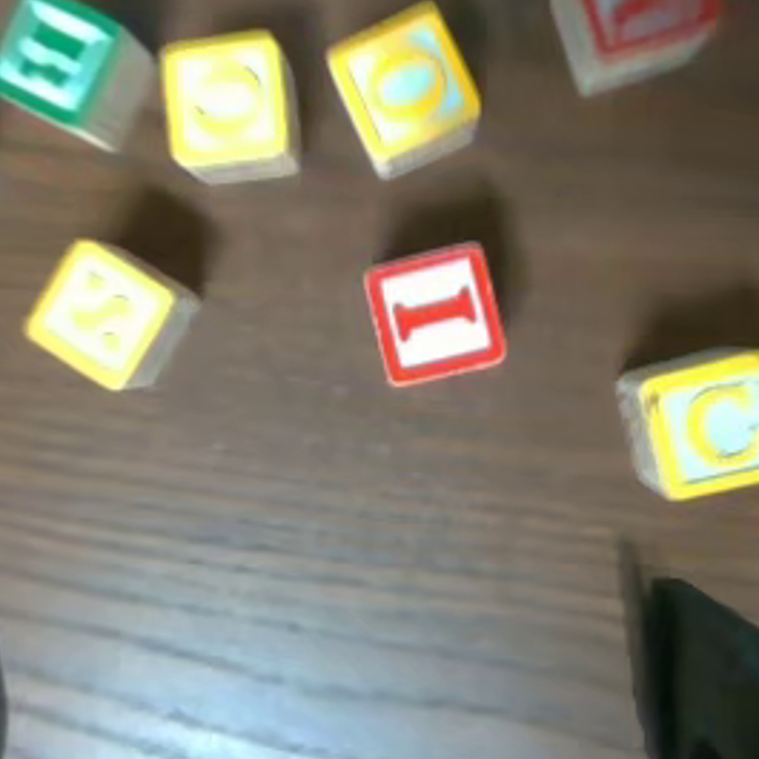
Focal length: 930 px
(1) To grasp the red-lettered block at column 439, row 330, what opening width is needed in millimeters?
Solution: 30 millimeters.
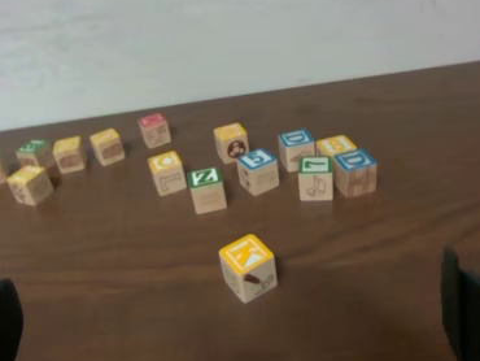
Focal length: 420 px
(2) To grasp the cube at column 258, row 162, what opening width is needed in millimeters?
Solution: 38 millimeters.
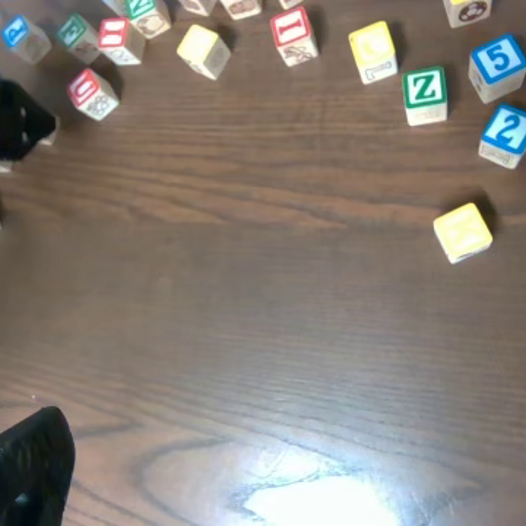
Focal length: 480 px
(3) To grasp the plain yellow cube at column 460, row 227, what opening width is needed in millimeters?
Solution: 31 millimeters.
